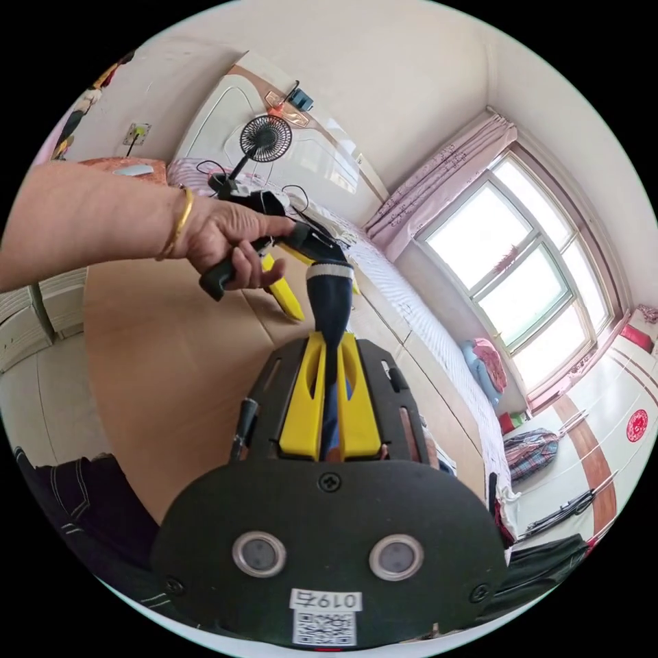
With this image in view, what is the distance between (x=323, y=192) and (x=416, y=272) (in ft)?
6.418

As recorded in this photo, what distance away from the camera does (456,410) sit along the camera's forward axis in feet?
3.058

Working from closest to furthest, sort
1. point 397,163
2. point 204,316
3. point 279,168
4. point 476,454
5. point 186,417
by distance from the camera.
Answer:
point 186,417
point 204,316
point 476,454
point 279,168
point 397,163

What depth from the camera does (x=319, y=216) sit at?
1230 millimetres

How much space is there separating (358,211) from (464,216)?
1.950 m

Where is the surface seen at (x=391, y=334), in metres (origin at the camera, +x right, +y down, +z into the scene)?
(0.307, 0.015, 0.945)

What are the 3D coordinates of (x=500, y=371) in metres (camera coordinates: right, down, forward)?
(2.355, 0.558, 2.036)

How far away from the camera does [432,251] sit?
2.847 m

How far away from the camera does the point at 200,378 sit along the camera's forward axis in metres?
0.280

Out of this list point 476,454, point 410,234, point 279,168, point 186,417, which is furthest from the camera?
point 410,234

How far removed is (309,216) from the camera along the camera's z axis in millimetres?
1210

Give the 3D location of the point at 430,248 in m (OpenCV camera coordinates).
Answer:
(1.709, -1.427, 2.870)

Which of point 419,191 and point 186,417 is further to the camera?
point 419,191

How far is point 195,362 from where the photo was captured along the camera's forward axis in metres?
0.288

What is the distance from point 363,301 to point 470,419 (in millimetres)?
1075

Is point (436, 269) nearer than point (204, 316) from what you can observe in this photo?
No

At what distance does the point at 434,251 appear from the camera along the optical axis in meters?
2.868

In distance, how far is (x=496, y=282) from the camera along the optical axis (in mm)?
2450

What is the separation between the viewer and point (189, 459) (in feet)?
0.636

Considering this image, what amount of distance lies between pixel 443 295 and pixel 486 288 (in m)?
0.859

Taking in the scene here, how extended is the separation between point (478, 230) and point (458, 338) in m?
1.903

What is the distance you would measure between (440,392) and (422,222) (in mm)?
2667

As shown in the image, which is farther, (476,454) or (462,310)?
(462,310)
